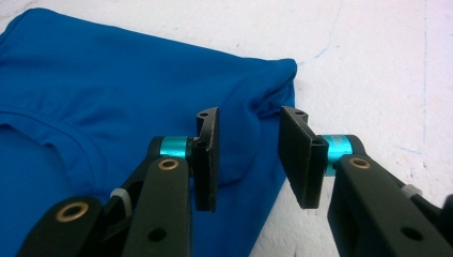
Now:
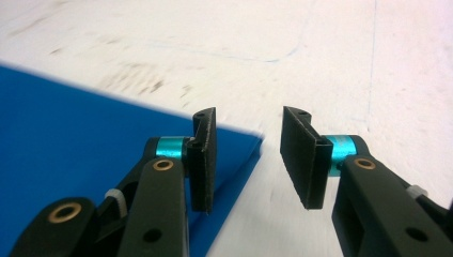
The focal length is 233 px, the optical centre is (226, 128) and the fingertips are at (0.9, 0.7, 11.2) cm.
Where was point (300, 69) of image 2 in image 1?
[331, 75]
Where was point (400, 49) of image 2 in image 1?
out of view
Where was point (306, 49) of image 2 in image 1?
[338, 50]
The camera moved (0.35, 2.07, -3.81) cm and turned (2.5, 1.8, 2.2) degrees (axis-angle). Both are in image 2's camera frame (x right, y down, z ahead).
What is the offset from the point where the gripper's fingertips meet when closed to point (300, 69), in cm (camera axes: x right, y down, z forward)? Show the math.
Same point in image 1: (331, 75)
Lens distortion: small
With the camera's turn undone = (331, 75) rotated by (-2.5, -1.8, -2.2) degrees = (320, 82)
Parallax in x = 320 - 300 = 20 px
Pixels from centre = 320 - 226 = 94 px
Depth = (focal length · move right - pixels from centre · move ahead) / parallax = (233 · 0.35 - 94 · (-3.81)) / 20 = (81.55 - (-358.14)) / 20 = 439.69 / 20 = 22.0 cm
Right of the camera = (x - centre x) · depth / focal length = (300 - 226) · 22.0 / 233 = 7.0 cm
Down from the camera = (y - centre y) · depth / focal length = (69 - 128) · 22.0 / 233 = -5.6 cm
From the fingertips = (right, down, depth) - fingertips = (7.0, -5.6, 22.0) - (0.9, 0.7, 11.2) = (6.1, -6.3, 10.8) cm
If I closed now, would that point be between the fingertips? no
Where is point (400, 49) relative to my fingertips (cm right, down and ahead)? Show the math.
Same point in image 1: out of view, so can't triangulate
Depth ≈ 22.3 cm
Right of the camera ≈ 16.8 cm
Down from the camera ≈ -7.6 cm
From the fingertips = (right, down, depth) - fingertips = (16.8, -7.6, 22.3) - (0.9, 0.7, 11.2) = (15.9, -8.3, 11.1) cm
If I closed now, would that point be between the fingertips? no
